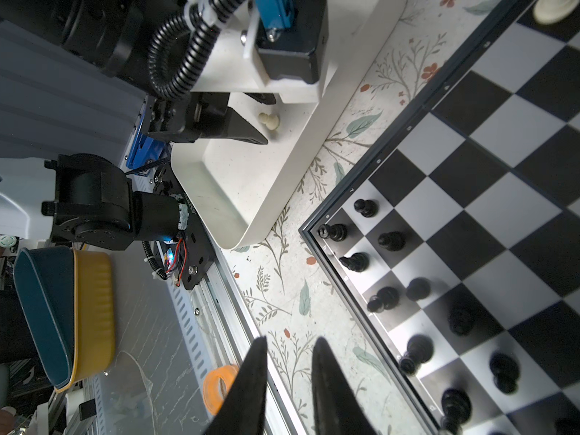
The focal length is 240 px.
The left/right displacement of the white tray at 238,178 relative to the tool tip is 2.4 inches left.
Expressed in the hand's own frame, the displacement to the black chessmen at 504,367 is 4.2 inches right, 1.2 inches down and 0.5 inches forward.
To be level with the board at 504,174, the gripper must still advance 2.5 inches.
